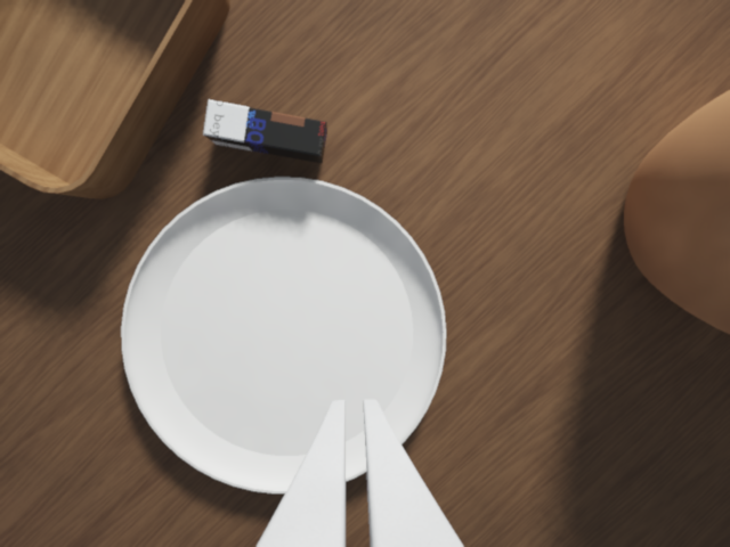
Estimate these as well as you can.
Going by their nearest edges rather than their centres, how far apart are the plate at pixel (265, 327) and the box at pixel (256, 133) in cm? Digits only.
1.1

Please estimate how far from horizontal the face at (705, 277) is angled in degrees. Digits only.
87

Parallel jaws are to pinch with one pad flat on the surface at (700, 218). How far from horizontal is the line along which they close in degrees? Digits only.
3

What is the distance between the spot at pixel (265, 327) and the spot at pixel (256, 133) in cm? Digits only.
10.3

